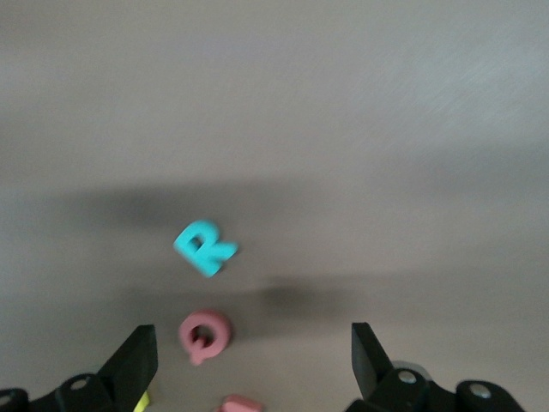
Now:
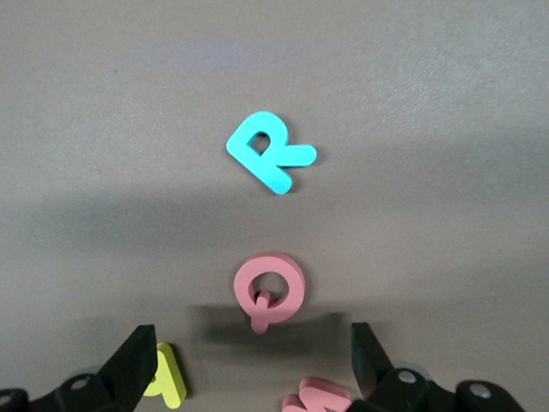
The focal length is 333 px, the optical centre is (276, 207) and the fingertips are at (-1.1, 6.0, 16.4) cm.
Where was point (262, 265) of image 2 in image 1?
[198, 319]
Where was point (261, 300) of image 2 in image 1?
[198, 342]
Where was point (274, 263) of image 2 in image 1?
[207, 318]
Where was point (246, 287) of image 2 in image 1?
[187, 333]
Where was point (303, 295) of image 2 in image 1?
[225, 340]
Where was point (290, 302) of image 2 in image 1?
[218, 344]
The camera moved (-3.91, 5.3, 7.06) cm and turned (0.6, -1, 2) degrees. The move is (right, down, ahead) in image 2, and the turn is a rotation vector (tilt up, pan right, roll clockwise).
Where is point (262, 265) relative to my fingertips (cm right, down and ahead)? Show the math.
Same point in image 1: (198, 319)
Lens distortion: small
With the camera's turn undone = (198, 319) rotated by (-0.6, 1, -2) degrees = (208, 325)
Disparity in y = 325 - 265 = 60 px
Pixels from centre = 325 - 207 = 118 px
Depth = (focal length * move down - pixels from centre * move ahead) / disparity = (333 * 5.3 - 118 * 7.06) / 60 = (1764.9 - 833.08) / 60 = 931.82 / 60 = 15.5 cm
Right of the camera = (x - centre x) * depth / focal length = (262 - 276) * 15.5 / 333 = -0.7 cm
Down from the camera = (y - centre y) * depth / focal length = (265 - 207) * 15.5 / 333 = 2.7 cm
Offset = (right, down, depth) - fingertips = (-0.7, 2.7, 15.5) - (-1.1, 6.0, 16.4) = (0.4, -3.3, -0.9) cm
Is that point where the fingertips would close? no
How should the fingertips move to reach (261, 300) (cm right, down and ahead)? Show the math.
Same point in image 1: (198, 342)
Lens distortion: small
With the camera's turn undone = (198, 342) rotated by (-0.6, 1, -2) degrees = (209, 348)
Disparity in x = 209 - 261 = -52 px
Pixels from centre = 209 - 276 = -67 px
Depth = (focal length * move right - pixels from centre * move ahead) / disparity = (333 * (-3.91) - (-67) * 7.06) / (-52) = (-1302.03 - (-473.02)) / (-52) = -829.01 / (-52) = 15.9 cm
Right of the camera = (x - centre x) * depth / focal length = (261 - 276) * 15.9 / 333 = -0.7 cm
Down from the camera = (y - centre y) * depth / focal length = (300 - 207) * 15.9 / 333 = 4.4 cm
Offset = (right, down, depth) - fingertips = (-0.7, 4.4, 15.9) - (-1.1, 6.0, 16.4) = (0.4, -1.6, -0.5) cm
Is that point where the fingertips would close? maybe
